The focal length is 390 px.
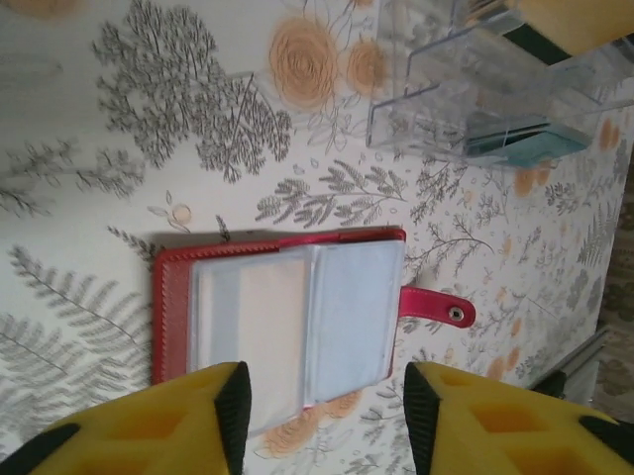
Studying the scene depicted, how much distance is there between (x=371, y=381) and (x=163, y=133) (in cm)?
19.0

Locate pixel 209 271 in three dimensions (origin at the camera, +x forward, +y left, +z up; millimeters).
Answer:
(161, 46, -14)

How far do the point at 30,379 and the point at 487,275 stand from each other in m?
0.328

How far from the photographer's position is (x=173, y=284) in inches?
6.07

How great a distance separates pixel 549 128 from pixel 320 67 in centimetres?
15.4

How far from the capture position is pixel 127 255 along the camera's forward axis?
149mm

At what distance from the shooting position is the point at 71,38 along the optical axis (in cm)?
12.5

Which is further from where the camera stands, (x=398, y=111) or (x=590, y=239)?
(x=590, y=239)

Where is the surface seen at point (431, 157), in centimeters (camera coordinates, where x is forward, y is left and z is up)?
(25.9, -7.5, 5.4)

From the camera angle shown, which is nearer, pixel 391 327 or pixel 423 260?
pixel 391 327

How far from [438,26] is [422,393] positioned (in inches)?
9.17

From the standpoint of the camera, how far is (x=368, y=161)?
0.222 meters

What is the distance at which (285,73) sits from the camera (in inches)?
6.97

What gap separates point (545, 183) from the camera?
387 mm

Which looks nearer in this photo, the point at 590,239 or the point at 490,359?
the point at 490,359

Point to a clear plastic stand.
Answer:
[466, 89]

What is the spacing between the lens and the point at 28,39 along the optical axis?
11.8cm

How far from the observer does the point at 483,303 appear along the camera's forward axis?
0.350 meters
